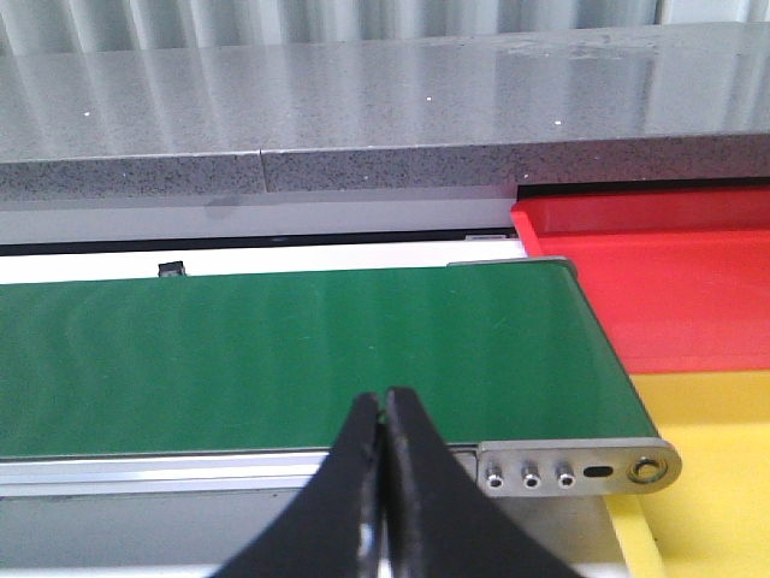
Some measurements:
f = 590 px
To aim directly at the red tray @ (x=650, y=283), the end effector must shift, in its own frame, down.
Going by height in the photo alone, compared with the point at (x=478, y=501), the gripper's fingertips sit higher.
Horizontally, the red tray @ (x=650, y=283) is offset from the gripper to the right.
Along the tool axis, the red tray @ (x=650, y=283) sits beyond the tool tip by 33.5 cm.
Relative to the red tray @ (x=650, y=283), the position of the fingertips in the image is lower.
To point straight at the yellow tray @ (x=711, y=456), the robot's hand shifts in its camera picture down.
